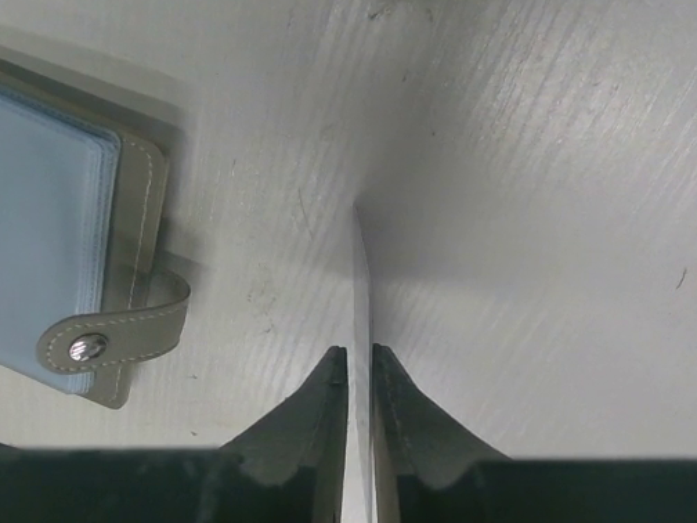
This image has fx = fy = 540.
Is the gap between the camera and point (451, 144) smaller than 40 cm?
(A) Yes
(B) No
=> (A)
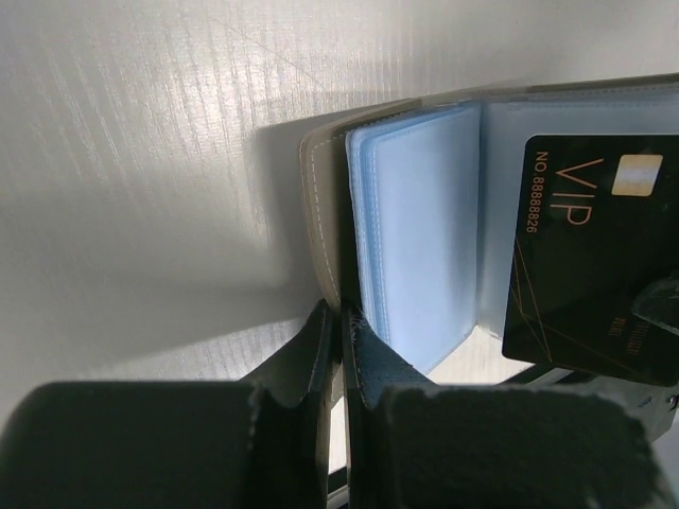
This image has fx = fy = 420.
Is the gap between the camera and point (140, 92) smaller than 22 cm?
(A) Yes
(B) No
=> (A)
